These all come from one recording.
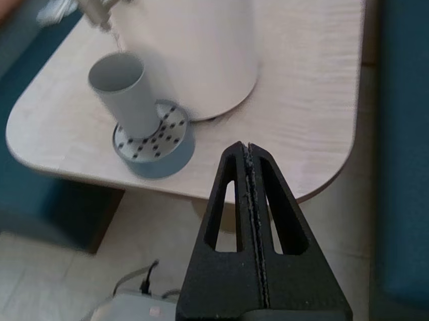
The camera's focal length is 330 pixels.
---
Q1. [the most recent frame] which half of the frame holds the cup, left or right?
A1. left

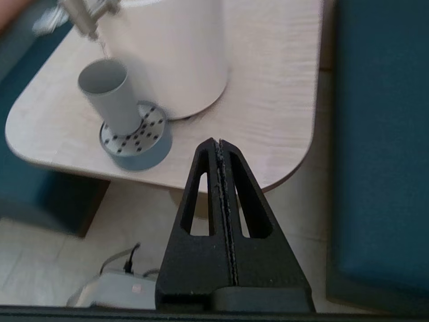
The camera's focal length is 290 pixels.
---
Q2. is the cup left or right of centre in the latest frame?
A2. left

